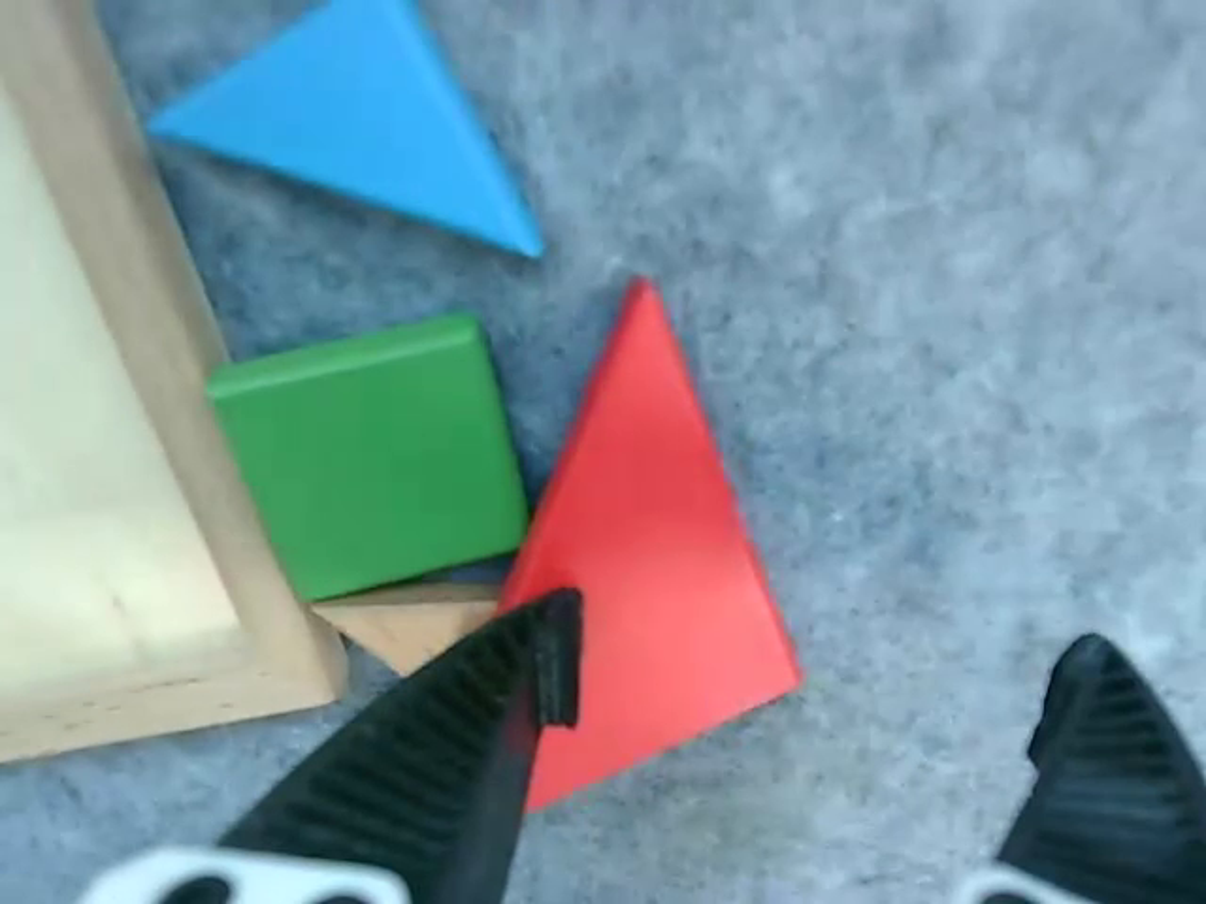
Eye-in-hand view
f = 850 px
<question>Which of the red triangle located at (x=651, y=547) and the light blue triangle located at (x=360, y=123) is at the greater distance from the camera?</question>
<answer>Farther: the red triangle</answer>
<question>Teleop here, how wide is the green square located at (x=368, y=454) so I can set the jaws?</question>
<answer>Probably around 1.4 inches.</answer>
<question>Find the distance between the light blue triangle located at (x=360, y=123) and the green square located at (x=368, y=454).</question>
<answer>Looks like 1.6 inches.</answer>
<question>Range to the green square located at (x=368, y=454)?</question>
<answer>I'd say 4.4 inches.</answer>
